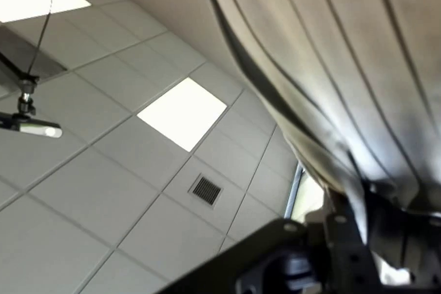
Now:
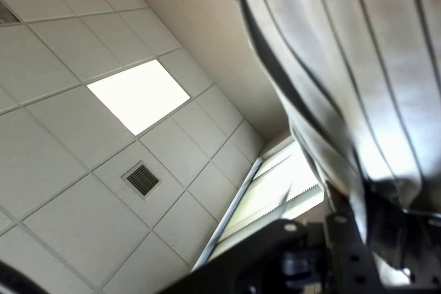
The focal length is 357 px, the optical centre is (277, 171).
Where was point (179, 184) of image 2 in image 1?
[238, 188]
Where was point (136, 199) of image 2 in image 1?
[206, 209]
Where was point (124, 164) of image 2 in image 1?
[187, 179]
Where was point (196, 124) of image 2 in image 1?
[238, 129]
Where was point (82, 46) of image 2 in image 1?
[124, 79]
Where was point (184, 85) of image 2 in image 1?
[219, 95]
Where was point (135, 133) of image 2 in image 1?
[188, 149]
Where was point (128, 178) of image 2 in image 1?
[194, 191]
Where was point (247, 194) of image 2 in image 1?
[301, 187]
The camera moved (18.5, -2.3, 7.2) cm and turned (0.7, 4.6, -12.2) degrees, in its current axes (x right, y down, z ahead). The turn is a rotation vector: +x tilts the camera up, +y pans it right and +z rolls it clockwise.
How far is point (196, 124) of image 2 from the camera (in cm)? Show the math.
Same point in image 1: (238, 129)
Lens distortion: small
Without the rotation = (238, 129) rotated by (-0.7, -4.6, 12.2) degrees = (218, 123)
Shift in x = 218 - 196 = 22 px
Pixels from centre = 218 - 277 = -59 px
Depth = (focal length * move right - pixels from centre * move ahead) / shift = (357 * 18.5 - (-59) * 7.2) / 22 = (6604.5 - (-424.8)) / 22 = 7029.3 / 22 = 319.5 cm
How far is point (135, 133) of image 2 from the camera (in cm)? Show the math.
Same point in image 1: (188, 149)
Lens distortion: small
Without the rotation = (188, 149) rotated by (-0.7, -4.6, 12.2) degrees = (164, 131)
Shift in x = 164 - 135 = 29 px
Pixels from centre = 164 - 277 = -113 px
Depth = (focal length * move right - pixels from centre * move ahead) / shift = (357 * 18.5 - (-113) * 7.2) / 29 = (6604.5 - (-813.6)) / 29 = 7418.1 / 29 = 255.8 cm
